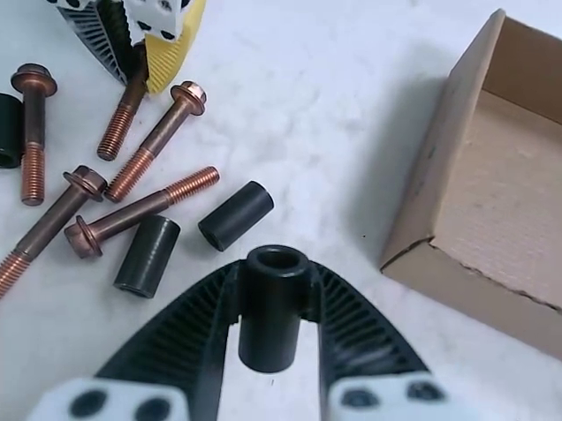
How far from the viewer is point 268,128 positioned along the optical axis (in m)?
0.228

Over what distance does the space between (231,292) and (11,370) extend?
0.113 metres

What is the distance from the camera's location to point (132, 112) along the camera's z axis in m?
0.213

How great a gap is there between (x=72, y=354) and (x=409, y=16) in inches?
11.34

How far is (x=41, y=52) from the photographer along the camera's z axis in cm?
22.7

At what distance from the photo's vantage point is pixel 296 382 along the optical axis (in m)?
0.176

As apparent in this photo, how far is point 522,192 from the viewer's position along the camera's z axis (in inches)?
9.03

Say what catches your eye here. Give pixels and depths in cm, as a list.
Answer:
- hollow black sleeve [273,316]: 12.1 cm

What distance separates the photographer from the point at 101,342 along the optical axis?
172 millimetres

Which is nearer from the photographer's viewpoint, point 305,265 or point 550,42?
point 305,265

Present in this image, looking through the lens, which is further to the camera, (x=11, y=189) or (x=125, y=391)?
(x=11, y=189)

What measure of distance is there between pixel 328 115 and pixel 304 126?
1.8cm

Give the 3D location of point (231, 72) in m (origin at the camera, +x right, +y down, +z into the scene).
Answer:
(-0.029, -0.082, 0.239)

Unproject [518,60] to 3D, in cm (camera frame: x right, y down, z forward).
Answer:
(13.9, -8.8, 23.1)

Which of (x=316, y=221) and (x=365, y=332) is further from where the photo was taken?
(x=316, y=221)

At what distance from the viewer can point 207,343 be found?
0.308ft

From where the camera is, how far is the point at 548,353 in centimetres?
19.5

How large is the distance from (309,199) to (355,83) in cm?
8.8
